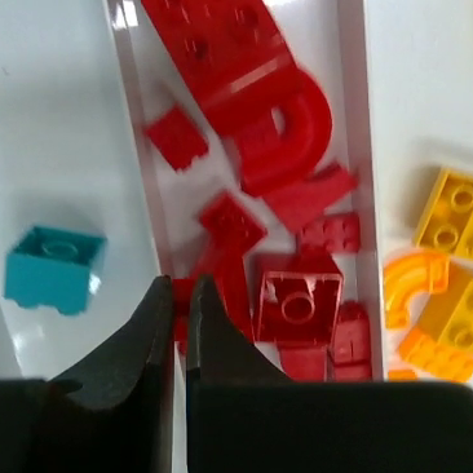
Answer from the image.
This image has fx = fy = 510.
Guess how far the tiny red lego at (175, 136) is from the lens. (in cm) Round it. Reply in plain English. 19 cm or so.
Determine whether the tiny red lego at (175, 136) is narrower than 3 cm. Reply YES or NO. YES
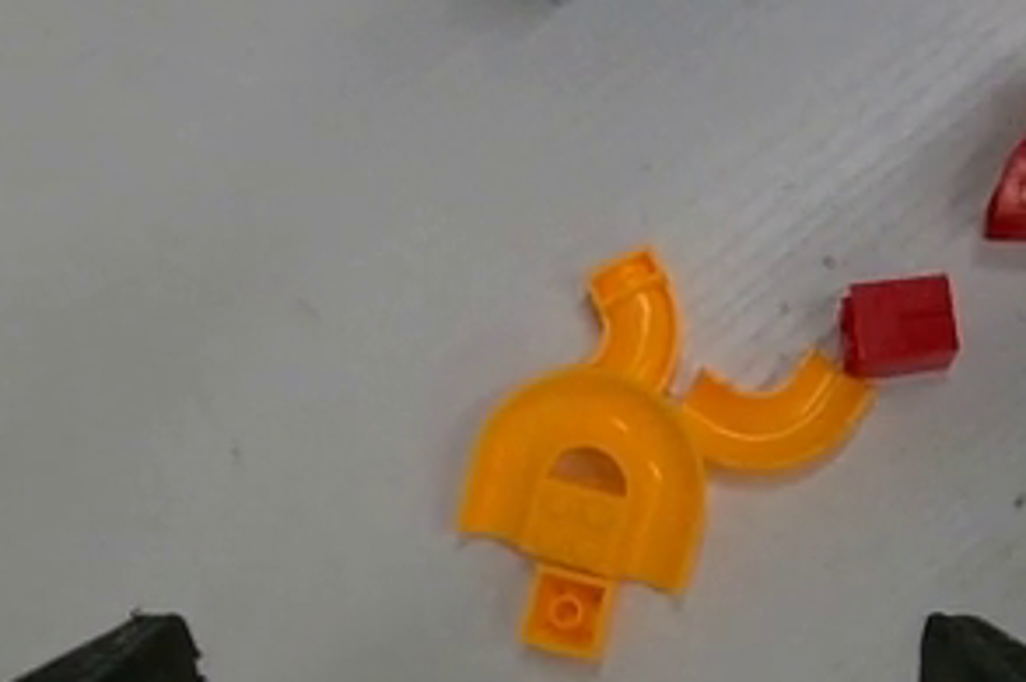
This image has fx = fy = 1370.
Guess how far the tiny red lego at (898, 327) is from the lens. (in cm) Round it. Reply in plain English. 27 cm or so.
